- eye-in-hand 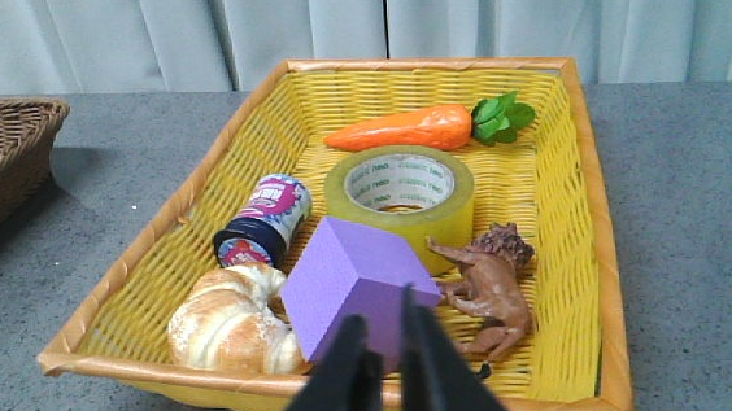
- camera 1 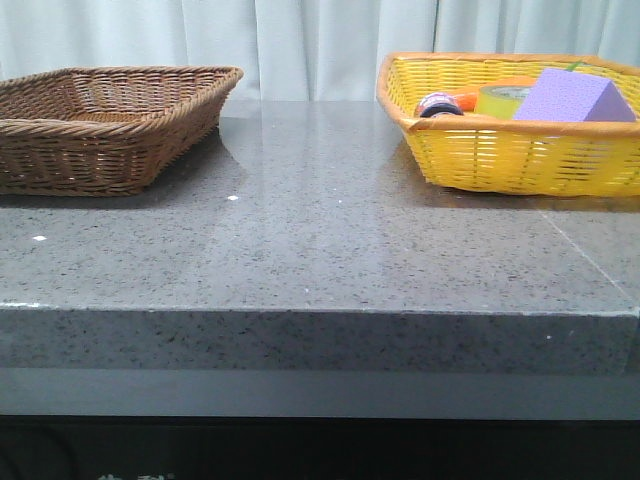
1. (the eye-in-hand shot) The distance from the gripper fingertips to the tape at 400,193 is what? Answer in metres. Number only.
0.402
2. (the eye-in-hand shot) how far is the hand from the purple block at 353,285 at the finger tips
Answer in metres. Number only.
0.212
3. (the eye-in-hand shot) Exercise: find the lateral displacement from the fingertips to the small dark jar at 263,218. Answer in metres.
0.085 left
